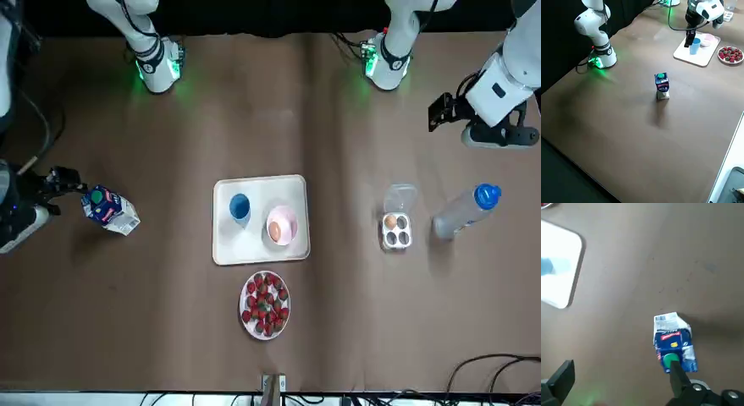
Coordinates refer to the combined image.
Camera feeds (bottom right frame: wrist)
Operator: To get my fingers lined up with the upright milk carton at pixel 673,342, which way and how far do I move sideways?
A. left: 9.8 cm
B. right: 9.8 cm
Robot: B
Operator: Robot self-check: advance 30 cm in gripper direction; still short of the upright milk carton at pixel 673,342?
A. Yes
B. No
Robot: B
